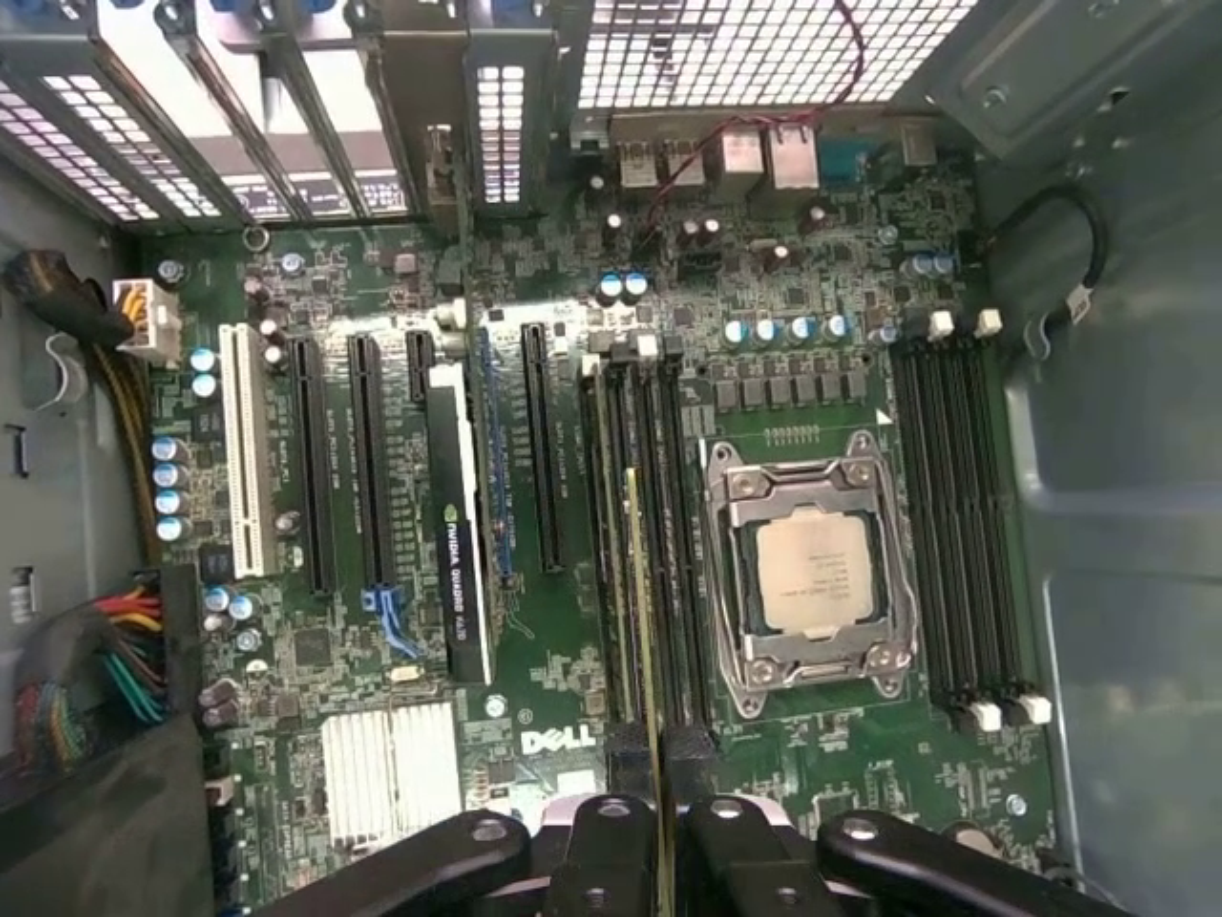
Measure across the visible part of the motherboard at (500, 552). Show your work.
Actual size ≈ 30.1 cm
Edges: (200, 580), (1008, 505)
Size in the image = sqrt((1008 - 200)^2 + (580 - 505)^2) = 811 px
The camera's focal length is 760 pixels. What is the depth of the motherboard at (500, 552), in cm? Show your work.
Depth = focal length * actual size / size in the image = 760 * 30.1 / 811 = 28.2 cm
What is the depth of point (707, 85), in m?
0.244
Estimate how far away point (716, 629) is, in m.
0.281
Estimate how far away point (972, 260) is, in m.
0.306
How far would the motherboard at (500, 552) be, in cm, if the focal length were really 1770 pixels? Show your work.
Depth = focal length * actual size / size in the image = 1770 * 30.1 / 811 = 65.7 cm
